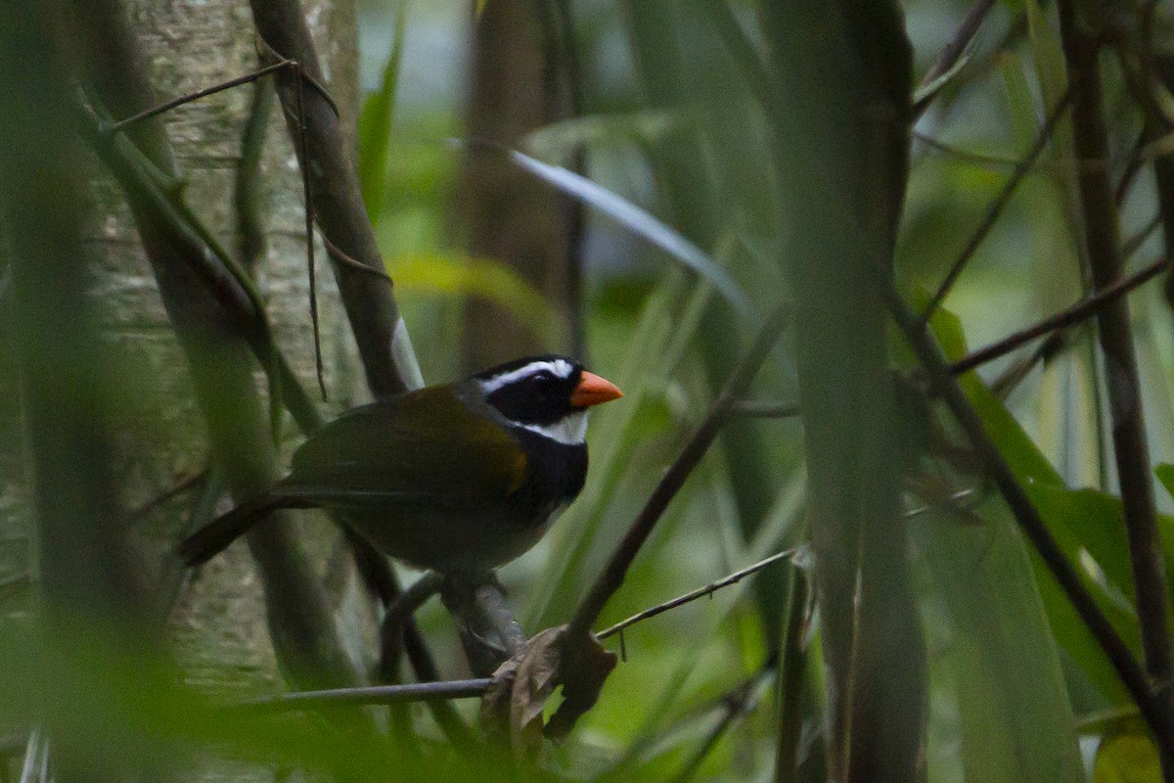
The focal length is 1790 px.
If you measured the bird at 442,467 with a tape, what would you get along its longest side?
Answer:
15.0 cm
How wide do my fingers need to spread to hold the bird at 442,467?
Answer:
6.1 cm
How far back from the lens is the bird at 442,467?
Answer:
58.7 cm
